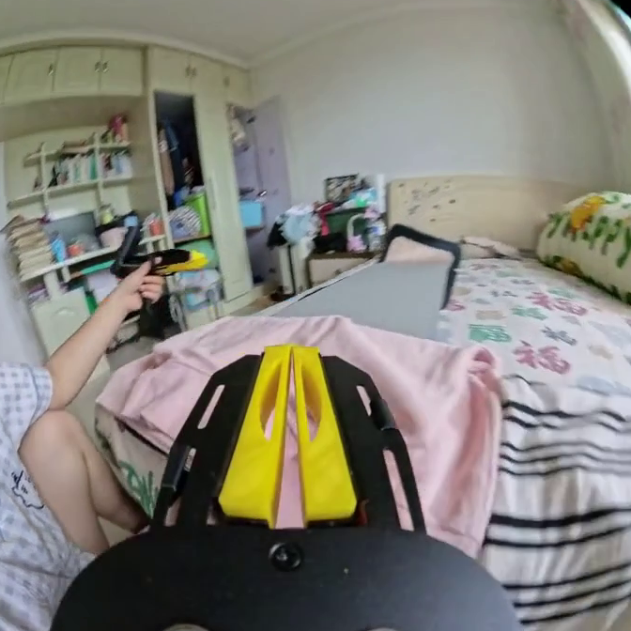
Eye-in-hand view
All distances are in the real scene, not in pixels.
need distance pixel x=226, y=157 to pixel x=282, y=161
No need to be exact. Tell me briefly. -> I get 2 ft.
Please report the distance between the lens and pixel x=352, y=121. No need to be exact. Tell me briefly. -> About 7 ft.
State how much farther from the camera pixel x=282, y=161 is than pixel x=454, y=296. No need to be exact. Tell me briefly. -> Roughly 6 ft farther from the camera.
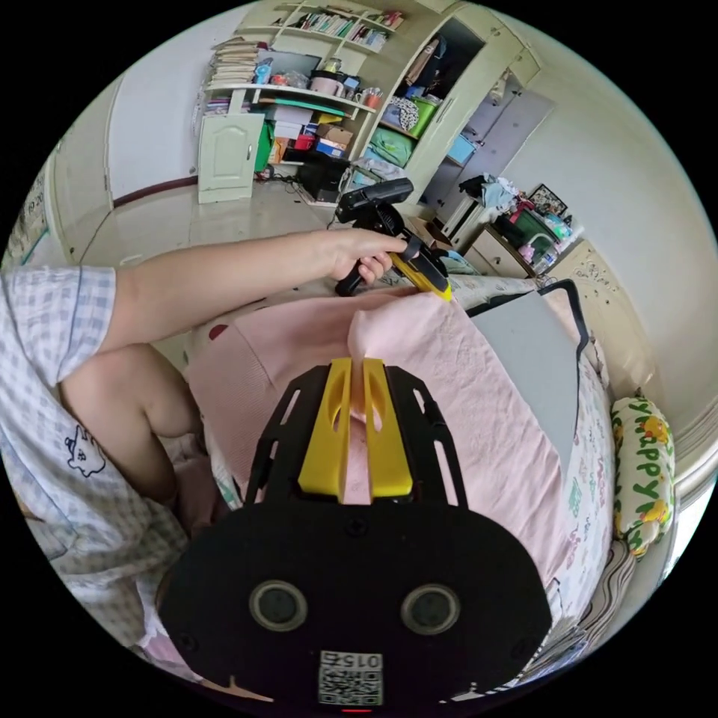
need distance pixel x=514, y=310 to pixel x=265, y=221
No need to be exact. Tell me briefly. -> I get 5 ft.
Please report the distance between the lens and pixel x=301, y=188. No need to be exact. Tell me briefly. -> About 5 ft.
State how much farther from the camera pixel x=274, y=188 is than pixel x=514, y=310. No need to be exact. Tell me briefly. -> Roughly 3 ft farther from the camera.
